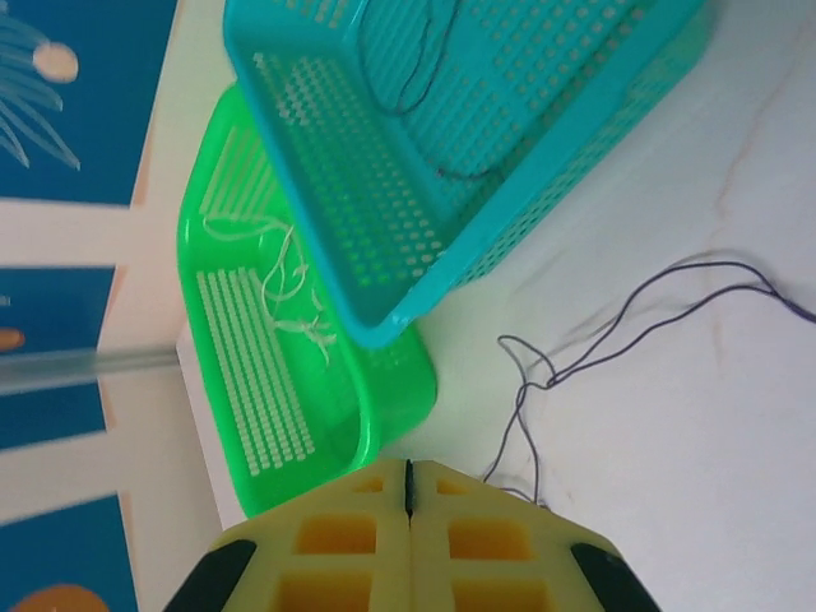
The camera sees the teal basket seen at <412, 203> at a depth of 39 cm.
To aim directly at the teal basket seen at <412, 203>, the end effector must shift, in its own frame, down.
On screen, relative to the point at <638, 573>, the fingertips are higher.
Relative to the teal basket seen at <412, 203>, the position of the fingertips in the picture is lower.
